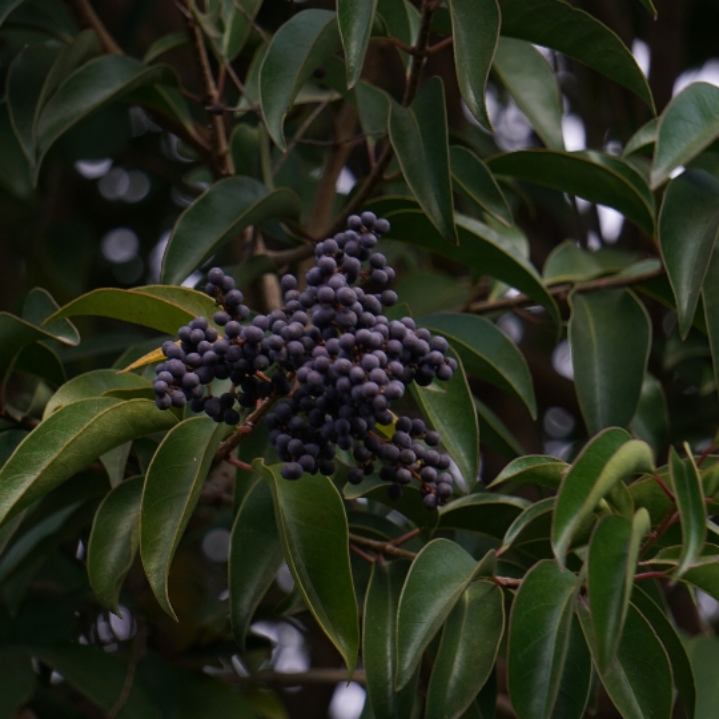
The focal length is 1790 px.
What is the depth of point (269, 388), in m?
0.61
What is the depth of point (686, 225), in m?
0.71
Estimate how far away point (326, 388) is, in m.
0.60
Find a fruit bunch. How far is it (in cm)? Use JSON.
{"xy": [321, 366], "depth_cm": 59.3}
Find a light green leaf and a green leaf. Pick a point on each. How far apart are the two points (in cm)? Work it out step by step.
Light green leaf: at (63, 453), depth ≈ 61.6 cm
Green leaf: at (318, 553), depth ≈ 63.4 cm
Offset across the image ≈ 9.5 cm
Depth offset = 63.4 - 61.6 = 1.8 cm
Distance = √(offset across the image² + depth offset²) = √(9.5² + 1.8²) = 9.7 cm
